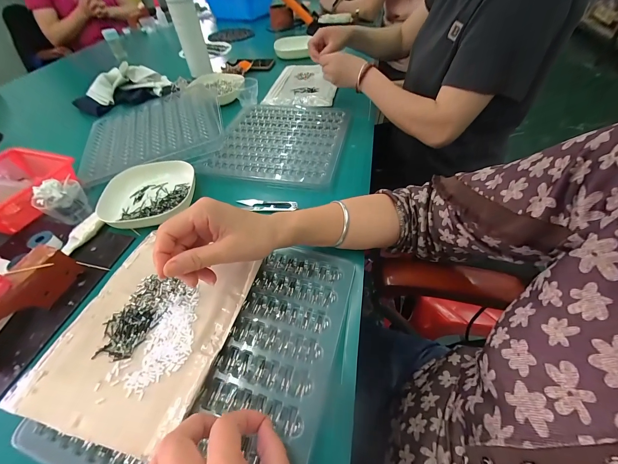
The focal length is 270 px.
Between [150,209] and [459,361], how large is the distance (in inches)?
19.85

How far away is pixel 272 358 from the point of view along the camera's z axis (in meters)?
0.27

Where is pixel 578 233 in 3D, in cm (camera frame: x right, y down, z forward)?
(20.7, 0.1, 20.4)

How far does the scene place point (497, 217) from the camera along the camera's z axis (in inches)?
10.06

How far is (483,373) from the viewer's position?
0.22 m

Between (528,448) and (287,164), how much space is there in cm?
44.7

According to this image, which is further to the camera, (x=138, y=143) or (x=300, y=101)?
(x=300, y=101)

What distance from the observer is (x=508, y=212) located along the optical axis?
24.9 centimetres

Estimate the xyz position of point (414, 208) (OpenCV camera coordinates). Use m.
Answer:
(0.137, -0.031, 0.346)

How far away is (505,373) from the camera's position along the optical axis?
197 mm

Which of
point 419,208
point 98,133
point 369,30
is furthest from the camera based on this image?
point 369,30

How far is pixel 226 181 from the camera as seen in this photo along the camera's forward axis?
1.540ft

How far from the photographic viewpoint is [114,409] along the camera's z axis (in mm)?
237

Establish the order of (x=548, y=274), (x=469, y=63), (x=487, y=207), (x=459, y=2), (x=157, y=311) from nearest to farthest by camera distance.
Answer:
1. (x=548, y=274)
2. (x=487, y=207)
3. (x=157, y=311)
4. (x=469, y=63)
5. (x=459, y=2)

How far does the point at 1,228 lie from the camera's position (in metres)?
0.40

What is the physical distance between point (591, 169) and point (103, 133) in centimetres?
78.8

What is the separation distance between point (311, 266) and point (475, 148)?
50.5 centimetres

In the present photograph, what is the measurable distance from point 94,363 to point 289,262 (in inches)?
8.80

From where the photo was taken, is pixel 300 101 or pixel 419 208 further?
pixel 300 101

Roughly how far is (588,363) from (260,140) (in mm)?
547

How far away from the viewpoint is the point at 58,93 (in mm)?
1504

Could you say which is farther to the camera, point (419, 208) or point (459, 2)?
point (459, 2)

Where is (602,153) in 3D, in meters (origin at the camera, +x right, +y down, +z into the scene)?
(0.214, -0.057, 0.194)
